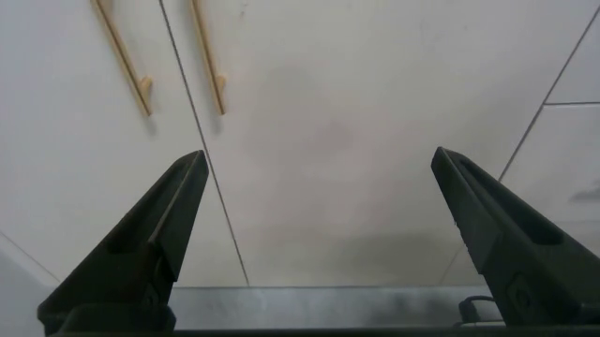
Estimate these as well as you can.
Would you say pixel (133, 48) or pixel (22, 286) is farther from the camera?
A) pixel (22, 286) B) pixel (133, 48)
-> A)
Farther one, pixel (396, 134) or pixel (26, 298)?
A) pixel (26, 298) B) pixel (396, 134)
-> A)
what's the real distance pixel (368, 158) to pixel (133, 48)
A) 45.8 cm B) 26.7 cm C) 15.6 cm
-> B)
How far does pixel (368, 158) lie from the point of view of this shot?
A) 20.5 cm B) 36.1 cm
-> B)
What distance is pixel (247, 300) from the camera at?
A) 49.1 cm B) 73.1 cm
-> B)
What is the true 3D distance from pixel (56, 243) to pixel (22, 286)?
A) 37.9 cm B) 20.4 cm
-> B)
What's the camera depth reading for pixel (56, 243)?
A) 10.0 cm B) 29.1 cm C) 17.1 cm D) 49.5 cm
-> D)
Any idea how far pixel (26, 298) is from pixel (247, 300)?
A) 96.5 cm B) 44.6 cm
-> B)
